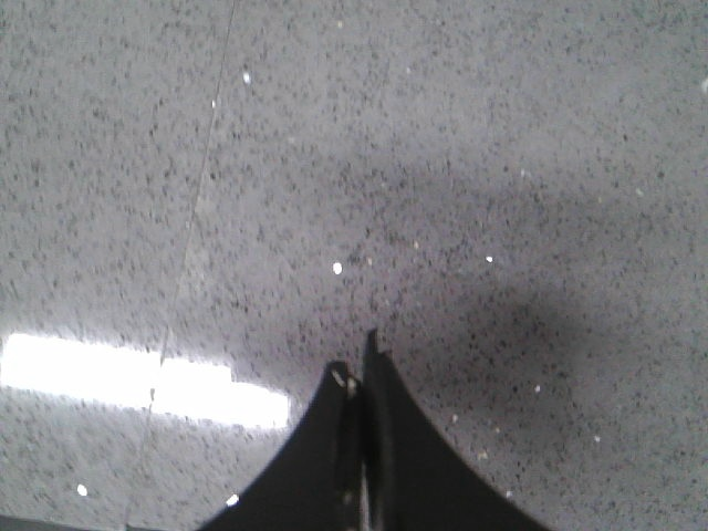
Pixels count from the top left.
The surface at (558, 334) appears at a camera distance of 28 centimetres.
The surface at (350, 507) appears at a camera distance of 8 centimetres.
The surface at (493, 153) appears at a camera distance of 29 centimetres.
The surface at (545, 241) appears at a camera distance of 28 centimetres.
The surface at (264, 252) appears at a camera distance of 27 centimetres.
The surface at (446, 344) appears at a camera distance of 27 centimetres.
